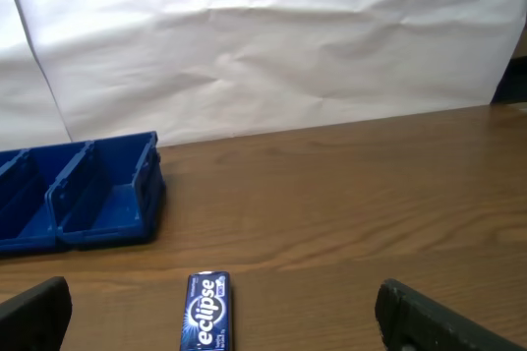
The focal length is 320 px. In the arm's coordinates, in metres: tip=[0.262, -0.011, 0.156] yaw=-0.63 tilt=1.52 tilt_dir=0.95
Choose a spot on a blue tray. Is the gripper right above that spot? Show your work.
Blue tray: pixel (56, 197)
Going straight down, the gripper lands: below the image
Offset right in the image: about -0.208 m
Offset up in the image: about 0.224 m
Image right, in the arm's axes = (cos(yaw), sin(yaw)) = (cos(-0.63), sin(-0.63)) = (0.808, -0.589)
Image up, in the arm's axes = (-sin(yaw), cos(yaw)) = (0.589, 0.808)
Move = offset right * image right + offset up * image up = -0.208 * (0.808, -0.589) + 0.224 * (0.589, 0.808) = (-0.036, 0.304) m
New position = tip + move = (0.262, -0.011) + (-0.036, 0.304) = (0.226, 0.293) m
Length of the move = sqrt((-0.036)^2 + 0.304^2) = 0.306 m
Lined up (within 0.02 m)? 0.306 >= 0.02, so no
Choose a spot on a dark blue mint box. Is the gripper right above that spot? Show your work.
Dark blue mint box: pixel (206, 323)
Going straight down, the gripper lands: below the image
Offset right in the image: about -0.037 m
Offset up in the image: about 0.090 m
Image right, in the arm's axes = (cos(yaw), sin(yaw)) = (cos(-0.63), sin(-0.63)) = (0.808, -0.589)
Image up, in the arm's axes = (-sin(yaw), cos(yaw)) = (0.589, 0.808)
Move = offset right * image right + offset up * image up = -0.037 * (0.808, -0.589) + 0.090 * (0.589, 0.808) = (0.023, 0.095) m
New position = tip + move = (0.262, -0.011) + (0.023, 0.095) = (0.285, 0.084) m
Length of the move = sqrt(0.023^2 + 0.095^2) = 0.098 m
Lined up (within 0.02 m)? 0.098 >= 0.02, so no
